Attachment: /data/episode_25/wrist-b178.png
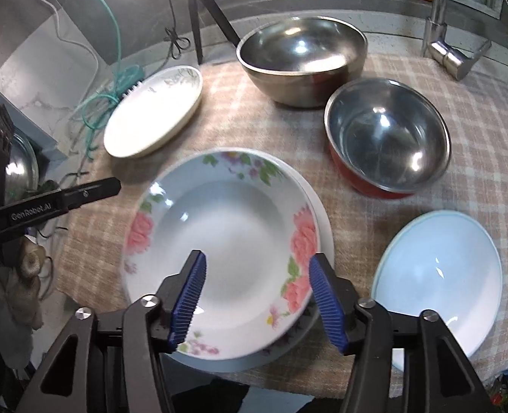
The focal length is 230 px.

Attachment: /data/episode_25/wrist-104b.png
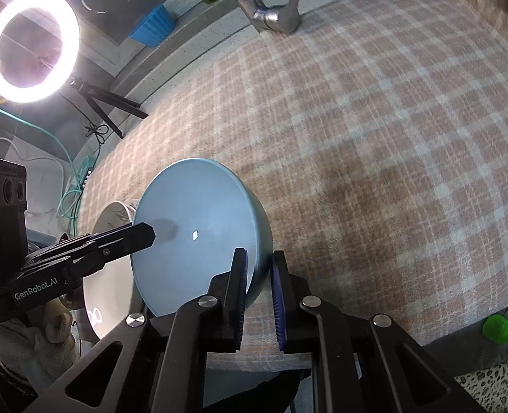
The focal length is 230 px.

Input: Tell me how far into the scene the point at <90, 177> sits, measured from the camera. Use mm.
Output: 479 millimetres
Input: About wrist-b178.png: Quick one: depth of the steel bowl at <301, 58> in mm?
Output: 256 millimetres
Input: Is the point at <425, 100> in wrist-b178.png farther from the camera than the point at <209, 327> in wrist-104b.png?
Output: yes
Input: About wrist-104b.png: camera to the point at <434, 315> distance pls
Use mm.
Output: 114 millimetres
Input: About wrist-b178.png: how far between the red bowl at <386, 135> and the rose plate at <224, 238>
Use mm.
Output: 184 millimetres
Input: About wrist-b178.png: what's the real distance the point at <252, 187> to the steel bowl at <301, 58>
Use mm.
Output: 193 millimetres
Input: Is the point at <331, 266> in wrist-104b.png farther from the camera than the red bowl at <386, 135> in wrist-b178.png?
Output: no
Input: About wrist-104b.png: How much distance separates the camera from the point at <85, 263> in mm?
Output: 108 millimetres
